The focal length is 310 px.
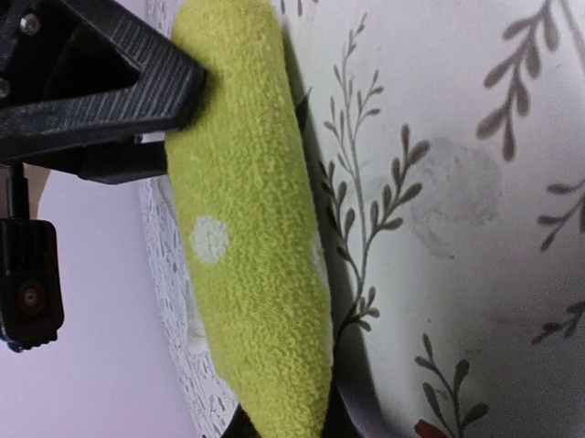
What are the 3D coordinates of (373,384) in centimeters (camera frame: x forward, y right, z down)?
(7.6, 2.3, 4.7)

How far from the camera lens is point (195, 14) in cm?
6.6

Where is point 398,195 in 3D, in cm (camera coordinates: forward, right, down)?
(6.4, 2.3, -0.4)

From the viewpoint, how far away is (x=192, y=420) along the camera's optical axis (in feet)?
1.538

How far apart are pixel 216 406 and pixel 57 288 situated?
0.212 m

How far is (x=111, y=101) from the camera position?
61 mm

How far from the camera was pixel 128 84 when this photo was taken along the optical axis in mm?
69

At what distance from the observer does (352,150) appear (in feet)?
0.243

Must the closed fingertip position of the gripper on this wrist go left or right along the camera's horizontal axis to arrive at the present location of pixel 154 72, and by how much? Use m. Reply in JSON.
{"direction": "left", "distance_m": 0.031}

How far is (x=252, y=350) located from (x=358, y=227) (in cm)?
3.9

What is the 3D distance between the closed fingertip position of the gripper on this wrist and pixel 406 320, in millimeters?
47

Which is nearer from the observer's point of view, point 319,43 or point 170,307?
point 319,43

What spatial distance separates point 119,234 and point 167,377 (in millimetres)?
294

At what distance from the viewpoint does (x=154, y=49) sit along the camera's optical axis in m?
0.062

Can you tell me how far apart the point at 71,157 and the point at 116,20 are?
0.074 m

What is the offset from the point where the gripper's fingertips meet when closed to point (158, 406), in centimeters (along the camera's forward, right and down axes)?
(38.2, -24.8, 31.0)

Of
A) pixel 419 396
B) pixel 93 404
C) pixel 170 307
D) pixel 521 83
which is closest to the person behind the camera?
pixel 521 83

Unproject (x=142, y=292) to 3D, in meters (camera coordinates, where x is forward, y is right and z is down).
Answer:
(0.540, -0.284, 0.149)

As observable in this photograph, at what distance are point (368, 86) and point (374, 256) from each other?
4.0cm

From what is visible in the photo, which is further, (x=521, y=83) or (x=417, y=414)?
(x=417, y=414)

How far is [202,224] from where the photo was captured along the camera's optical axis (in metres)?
0.062

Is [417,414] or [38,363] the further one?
[38,363]

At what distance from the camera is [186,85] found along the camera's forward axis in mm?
63

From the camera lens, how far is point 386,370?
72 millimetres

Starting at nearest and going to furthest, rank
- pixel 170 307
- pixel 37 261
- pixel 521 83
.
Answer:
pixel 521 83 < pixel 37 261 < pixel 170 307

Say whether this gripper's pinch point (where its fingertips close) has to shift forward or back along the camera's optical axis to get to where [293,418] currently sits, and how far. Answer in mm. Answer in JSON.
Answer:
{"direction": "back", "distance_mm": 40}

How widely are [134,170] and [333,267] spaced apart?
0.088 m
